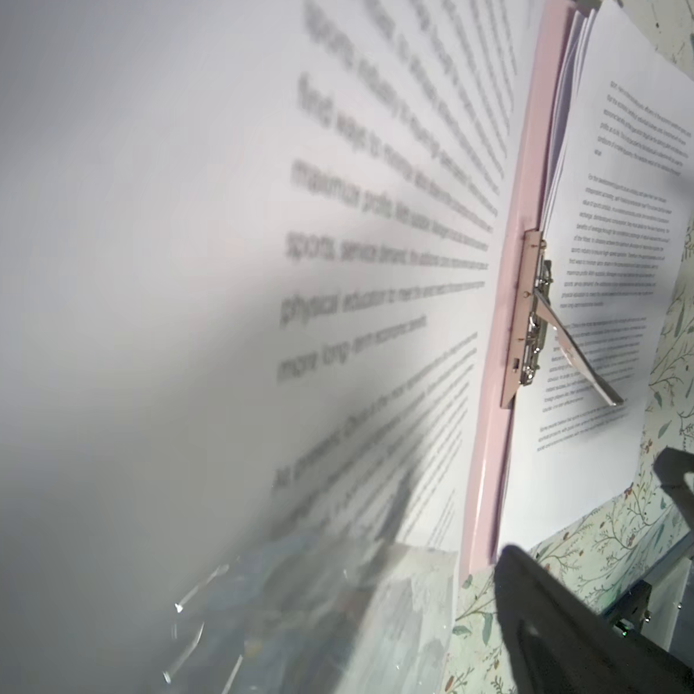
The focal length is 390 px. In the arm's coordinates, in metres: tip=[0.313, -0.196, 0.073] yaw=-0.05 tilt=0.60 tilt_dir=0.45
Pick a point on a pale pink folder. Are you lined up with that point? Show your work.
Pale pink folder: pixel (492, 440)
Where the gripper would land if lowered vertically: (215, 467)
Offset right in the picture ≈ 0.169 m
Offset up in the picture ≈ -0.029 m (measured parallel to the ground, though from here the point appears above the landing spot)
Picture right, in the arm's axes = (cos(yaw), sin(yaw)) = (cos(-0.05), sin(-0.05)) = (0.999, -0.050)
Picture up, in the arm's axes = (-sin(yaw), cos(yaw)) = (0.050, 0.999)
Move = offset right × picture right + offset up × picture up = 0.169 × (0.999, -0.050) + (-0.029) × (0.050, 0.999) = (0.167, -0.037) m
New position = tip + move = (0.313, -0.196) + (0.167, -0.037) = (0.480, -0.233) m
Distance to move = √(0.167² + (-0.037)²) = 0.171 m
Lined up (within 0.02 m)? 0.171 ≥ 0.02, so no
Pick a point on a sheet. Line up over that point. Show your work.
Sheet: pixel (643, 114)
Where the gripper would land if lowered vertically: (215, 467)
Offset right in the picture ≈ 0.294 m
Offset up in the picture ≈ 0.158 m
Picture right, in the arm's axes = (cos(yaw), sin(yaw)) = (cos(-0.05), sin(-0.05)) = (0.999, -0.050)
Picture up, in the arm's axes = (-sin(yaw), cos(yaw)) = (0.050, 0.999)
Move = offset right × picture right + offset up × picture up = 0.294 × (0.999, -0.050) + 0.158 × (0.050, 0.999) = (0.302, 0.143) m
New position = tip + move = (0.313, -0.196) + (0.302, 0.143) = (0.615, -0.053) m
Distance to move = √(0.302² + 0.143²) = 0.334 m
Lined up already (within 0.02 m)? 0.334 ≥ 0.02, so no
